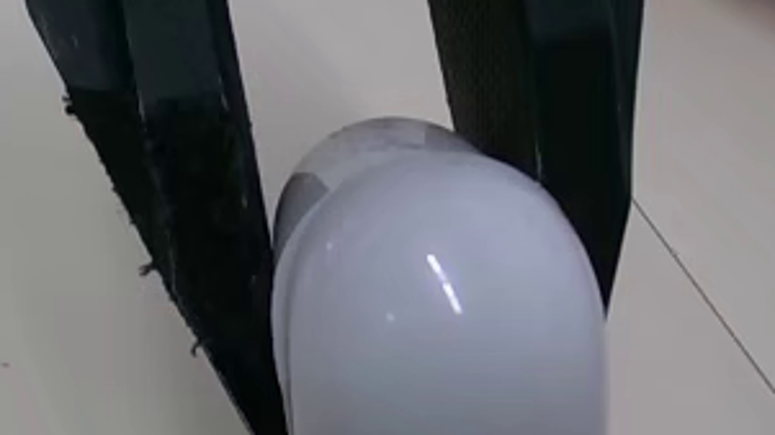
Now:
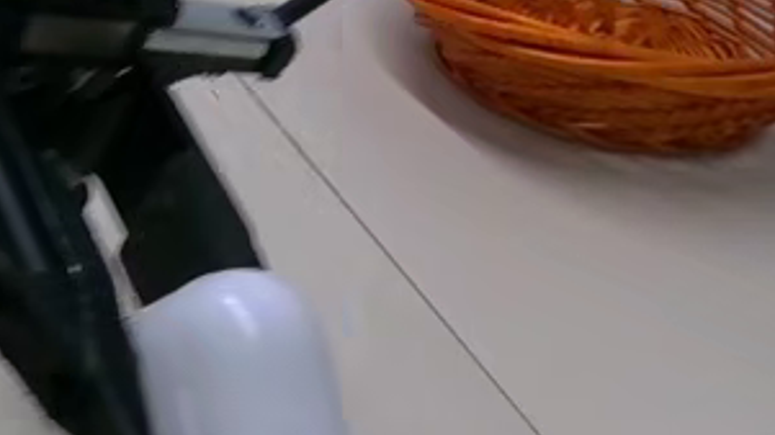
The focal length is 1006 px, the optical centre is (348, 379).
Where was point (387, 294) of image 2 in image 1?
hidden
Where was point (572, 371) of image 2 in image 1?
[773, 239]
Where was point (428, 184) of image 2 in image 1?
out of view
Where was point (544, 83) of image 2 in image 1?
out of view
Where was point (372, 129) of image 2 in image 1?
out of view
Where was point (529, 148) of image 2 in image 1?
out of view
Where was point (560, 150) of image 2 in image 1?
out of view
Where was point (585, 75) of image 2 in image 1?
out of view
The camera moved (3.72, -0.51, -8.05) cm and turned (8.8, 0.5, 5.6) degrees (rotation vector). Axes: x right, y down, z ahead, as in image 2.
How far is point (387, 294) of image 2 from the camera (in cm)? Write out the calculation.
Same point in image 1: hidden, so can't triangulate
Estimated depth ≈ 40.9 cm
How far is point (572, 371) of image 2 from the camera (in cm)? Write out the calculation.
Same point in image 1: (773, 239)
Lens distortion: small
Without the rotation = (773, 239) rotated by (-8.8, -0.5, -5.6) degrees = (750, 355)
Disparity in x = 750 − 572 = 178 px
Pixels from centre = 750 − 348 = 402 px
Depth = (focal length × move right − pixels from centre × move ahead) ÷ disparity = (1006 × 3.72 − 402 × (-8.05)) ÷ 178 = (3742.32 − (-3236.1)) ÷ 178 = 6978.42 ÷ 178 = 39.2 cm
